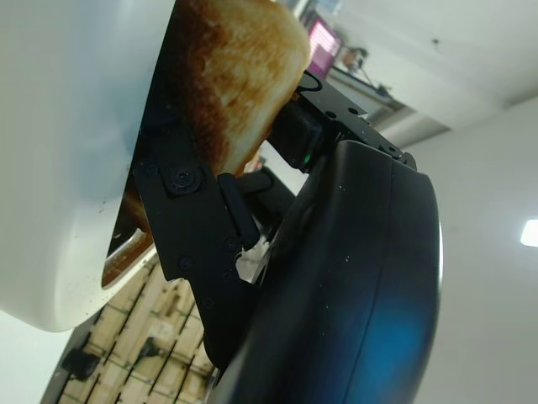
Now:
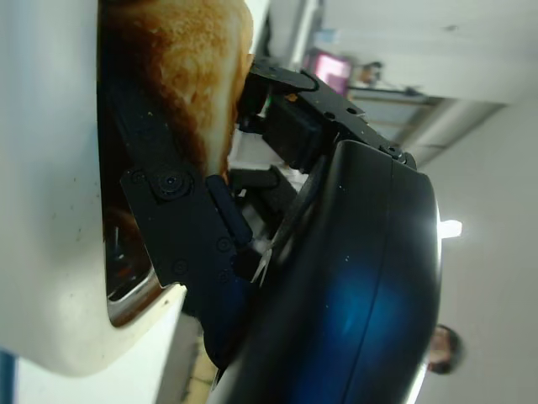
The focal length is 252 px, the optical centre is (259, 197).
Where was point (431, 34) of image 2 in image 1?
[419, 41]
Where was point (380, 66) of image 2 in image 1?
[365, 54]
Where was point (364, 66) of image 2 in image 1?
[351, 49]
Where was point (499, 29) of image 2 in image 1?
[475, 60]
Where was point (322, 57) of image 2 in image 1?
[317, 24]
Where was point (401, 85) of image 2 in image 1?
[376, 81]
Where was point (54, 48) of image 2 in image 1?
[129, 42]
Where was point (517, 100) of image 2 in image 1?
[461, 129]
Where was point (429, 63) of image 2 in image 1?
[407, 69]
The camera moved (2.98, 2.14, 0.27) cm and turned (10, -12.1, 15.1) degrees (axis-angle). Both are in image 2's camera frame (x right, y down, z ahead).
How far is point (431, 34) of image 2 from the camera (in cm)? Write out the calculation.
Same point in image 1: (419, 41)
Lens distortion: small
Corrected for the turn = (419, 41) rotated by (-10, 12.1, -15.1) degrees = (436, 36)
Disparity in x = 436 - 431 = 5 px, too small to triangulate
Depth ≈ 220.4 cm
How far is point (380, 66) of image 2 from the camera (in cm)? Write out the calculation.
Same point in image 1: (365, 54)
Lens distortion: small
Corrected for the turn = (365, 54) rotated by (-10, 12.1, -15.1) degrees = (383, 68)
Disparity in x = 383 - 380 = 3 px, too small to triangulate
Depth ≈ 264.7 cm
